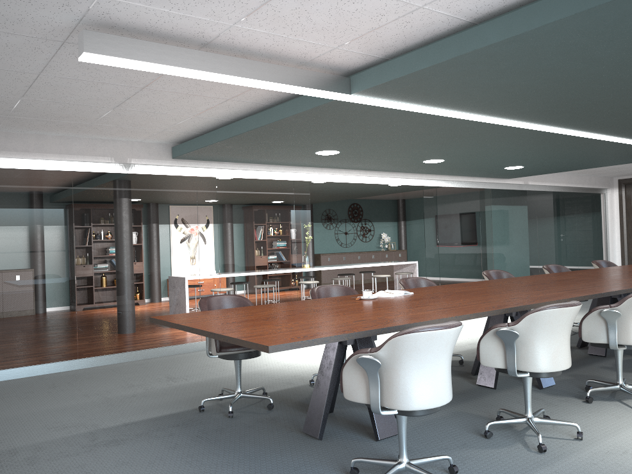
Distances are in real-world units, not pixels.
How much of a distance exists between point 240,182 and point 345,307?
10.6 feet

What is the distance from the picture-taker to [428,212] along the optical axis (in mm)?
8293

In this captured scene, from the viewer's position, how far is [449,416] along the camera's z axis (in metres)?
3.57

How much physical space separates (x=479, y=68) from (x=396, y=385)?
5.82ft

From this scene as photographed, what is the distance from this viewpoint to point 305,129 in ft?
15.0

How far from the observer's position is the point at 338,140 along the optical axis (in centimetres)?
514

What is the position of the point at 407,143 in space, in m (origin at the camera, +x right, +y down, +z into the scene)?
(0.88, -0.89, 5.45)

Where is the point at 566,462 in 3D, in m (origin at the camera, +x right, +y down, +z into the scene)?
(1.23, 1.11, 2.80)

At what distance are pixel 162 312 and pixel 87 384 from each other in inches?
49.9

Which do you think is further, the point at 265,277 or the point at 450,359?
the point at 265,277

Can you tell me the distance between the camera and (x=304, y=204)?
6991mm

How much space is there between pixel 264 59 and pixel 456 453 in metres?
2.41

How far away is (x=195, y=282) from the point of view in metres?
6.10

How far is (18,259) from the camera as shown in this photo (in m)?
5.10

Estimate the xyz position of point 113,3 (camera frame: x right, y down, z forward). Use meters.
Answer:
(-0.88, -1.02, 2.47)

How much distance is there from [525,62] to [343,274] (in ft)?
24.8

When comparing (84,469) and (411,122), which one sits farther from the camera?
(411,122)

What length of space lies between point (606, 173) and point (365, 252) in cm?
610

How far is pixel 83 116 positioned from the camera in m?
4.55

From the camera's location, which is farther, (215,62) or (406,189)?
(406,189)

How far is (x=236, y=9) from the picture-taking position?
8.45ft

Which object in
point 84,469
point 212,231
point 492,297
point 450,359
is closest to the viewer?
point 450,359

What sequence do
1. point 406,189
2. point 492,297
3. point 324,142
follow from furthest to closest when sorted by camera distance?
1. point 406,189
2. point 324,142
3. point 492,297
